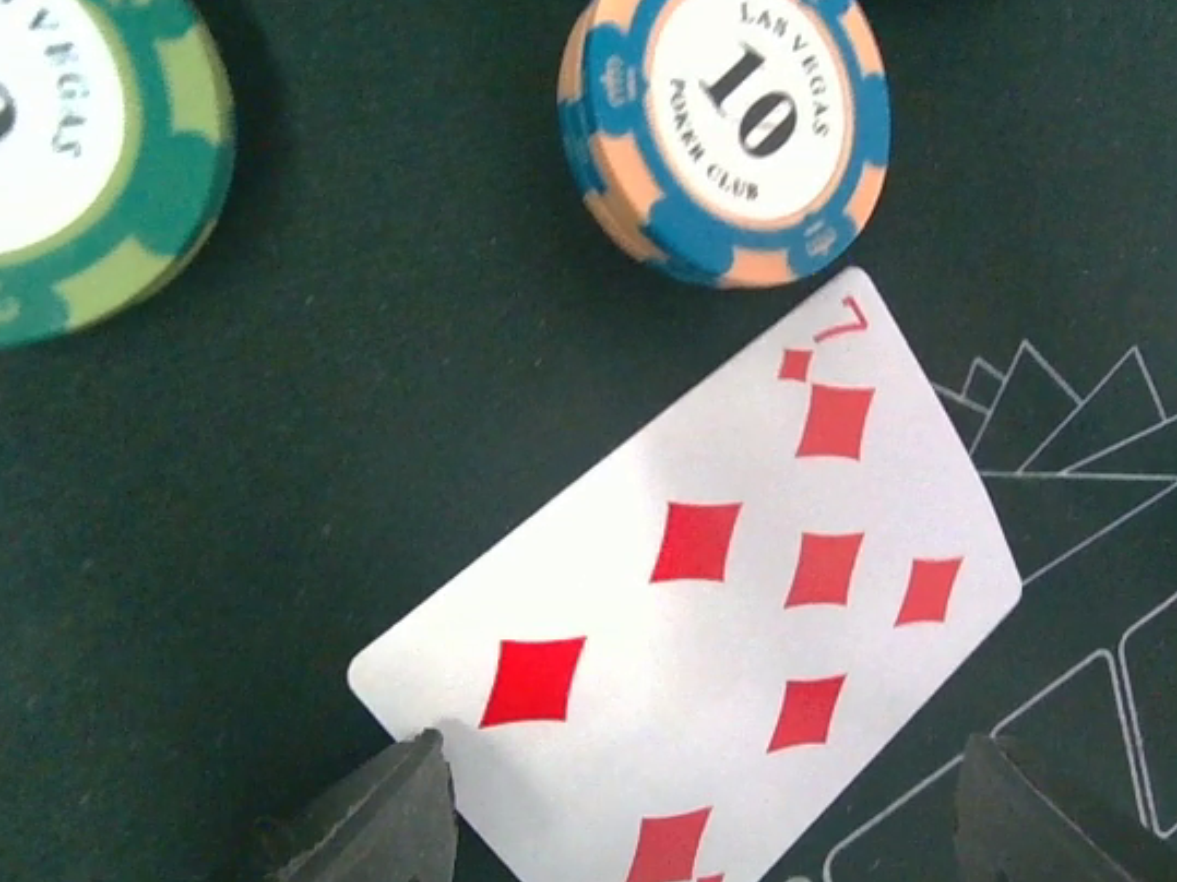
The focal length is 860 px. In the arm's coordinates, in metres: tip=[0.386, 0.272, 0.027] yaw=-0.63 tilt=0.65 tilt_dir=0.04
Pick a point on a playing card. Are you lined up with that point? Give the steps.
Playing card: at (669, 669)
Spot straight below the gripper: (647, 742)
Error right in the picture ≈ 0.004 m
Error up in the picture ≈ 0.009 m
Picture right, in the arm's axes = (cos(yaw), sin(yaw)) = (cos(-0.63), sin(-0.63)) = (0.808, -0.589)
Picture up, in the arm's axes = (-sin(yaw), cos(yaw)) = (0.589, 0.808)
Move = error right × picture right + error up × picture up = 0.004 × (0.808, -0.589) + 0.009 × (0.589, 0.808) = (0.009, 0.005) m
Target = tip + move = (0.386, 0.272) + (0.009, 0.005) = (0.395, 0.277) m
Distance to move = √(0.009² + 0.005²) = 0.010 m
Lined up (within 0.02 m)? 0.010 < 0.02, so yes
